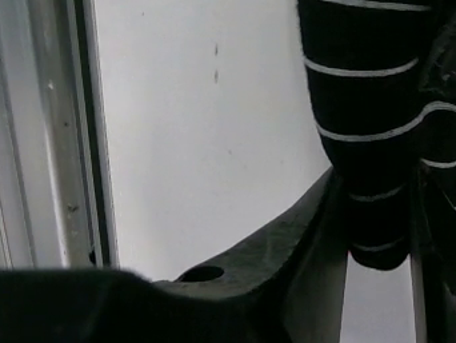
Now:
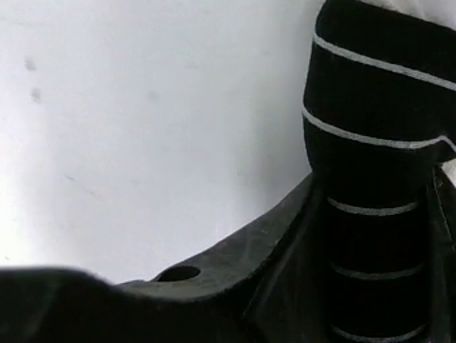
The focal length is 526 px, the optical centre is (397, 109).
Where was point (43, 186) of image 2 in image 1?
[207, 154]
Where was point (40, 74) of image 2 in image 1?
[224, 58]
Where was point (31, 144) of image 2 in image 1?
[205, 117]
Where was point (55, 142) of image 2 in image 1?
[224, 118]
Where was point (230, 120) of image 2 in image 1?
hidden
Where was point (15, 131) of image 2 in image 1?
[194, 104]
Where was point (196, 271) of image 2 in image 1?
on the gripper
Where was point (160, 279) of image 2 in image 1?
on the gripper
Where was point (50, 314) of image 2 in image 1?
on the gripper
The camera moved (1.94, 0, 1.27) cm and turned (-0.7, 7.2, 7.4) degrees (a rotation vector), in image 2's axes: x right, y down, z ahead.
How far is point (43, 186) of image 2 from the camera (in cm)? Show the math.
Match in image 1: (207, 154)
Lens distortion: too large to triangulate
Depth: about 13.9 cm
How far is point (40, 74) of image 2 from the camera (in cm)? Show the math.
Match in image 1: (224, 58)
Lens distortion: too large to triangulate
Depth: about 12.9 cm
